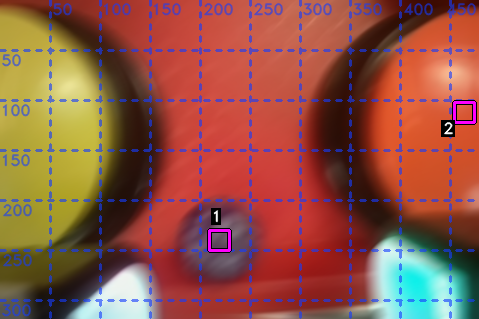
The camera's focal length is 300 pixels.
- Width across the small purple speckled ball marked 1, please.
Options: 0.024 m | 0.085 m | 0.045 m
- 0.024 m
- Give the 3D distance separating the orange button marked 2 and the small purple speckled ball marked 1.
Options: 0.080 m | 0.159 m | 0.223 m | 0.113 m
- 0.080 m
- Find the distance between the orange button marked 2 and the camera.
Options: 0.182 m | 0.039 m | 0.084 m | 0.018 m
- 0.084 m
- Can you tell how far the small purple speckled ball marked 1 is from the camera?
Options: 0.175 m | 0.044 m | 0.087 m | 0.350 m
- 0.087 m
